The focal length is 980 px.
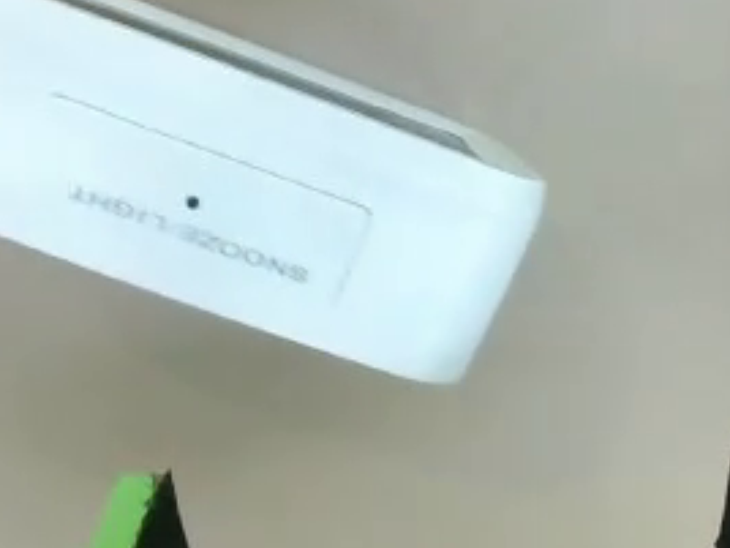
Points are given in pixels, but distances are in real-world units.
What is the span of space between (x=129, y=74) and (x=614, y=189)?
0.487ft

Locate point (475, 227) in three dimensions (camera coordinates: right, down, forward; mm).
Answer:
(22, -9, 191)

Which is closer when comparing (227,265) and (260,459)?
(227,265)

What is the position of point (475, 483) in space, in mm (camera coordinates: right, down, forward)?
(33, 63, 291)

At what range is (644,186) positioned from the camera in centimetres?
27.1

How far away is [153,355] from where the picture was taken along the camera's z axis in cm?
27.1

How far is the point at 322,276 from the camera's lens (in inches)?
7.47

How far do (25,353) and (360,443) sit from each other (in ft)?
0.327

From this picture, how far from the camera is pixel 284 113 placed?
0.180m

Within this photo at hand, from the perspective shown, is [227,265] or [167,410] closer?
[227,265]

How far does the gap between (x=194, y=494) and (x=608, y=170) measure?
152 mm

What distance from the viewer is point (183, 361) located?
0.272 meters

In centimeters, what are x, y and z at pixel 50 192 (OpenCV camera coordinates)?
(-6.0, -1.5, 18.1)

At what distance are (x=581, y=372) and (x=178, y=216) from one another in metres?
0.147

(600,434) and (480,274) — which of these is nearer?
(480,274)

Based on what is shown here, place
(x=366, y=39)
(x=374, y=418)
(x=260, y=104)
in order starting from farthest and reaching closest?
1. (x=374, y=418)
2. (x=366, y=39)
3. (x=260, y=104)

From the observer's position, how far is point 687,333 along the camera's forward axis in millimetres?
284

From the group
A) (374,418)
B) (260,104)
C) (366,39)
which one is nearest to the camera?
(260,104)

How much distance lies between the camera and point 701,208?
0.899ft

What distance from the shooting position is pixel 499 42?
0.257 metres

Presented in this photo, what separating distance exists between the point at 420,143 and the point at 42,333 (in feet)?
0.449

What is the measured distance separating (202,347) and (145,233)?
0.092 metres

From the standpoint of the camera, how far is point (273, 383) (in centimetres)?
27.6
